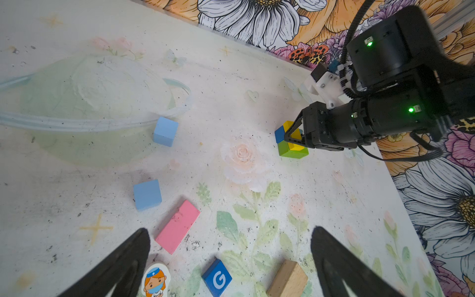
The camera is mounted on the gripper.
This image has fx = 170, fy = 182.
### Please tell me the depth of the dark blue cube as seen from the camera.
15.2 inches

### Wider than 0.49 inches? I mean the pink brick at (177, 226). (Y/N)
Y

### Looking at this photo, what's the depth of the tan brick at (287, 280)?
9.8 inches

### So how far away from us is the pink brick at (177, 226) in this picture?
9.0 inches

